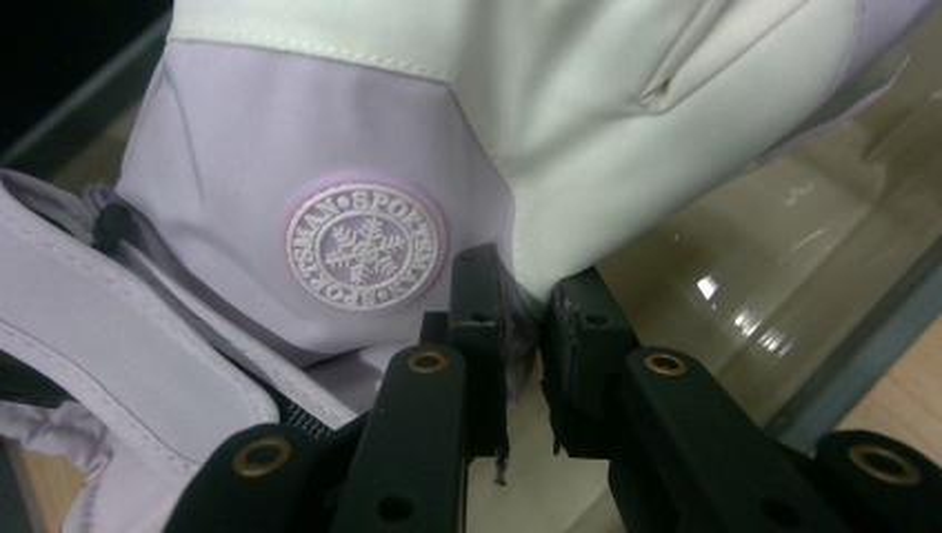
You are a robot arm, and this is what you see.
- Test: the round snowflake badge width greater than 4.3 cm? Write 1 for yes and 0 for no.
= 0
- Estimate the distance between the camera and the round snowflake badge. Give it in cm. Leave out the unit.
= 8.6
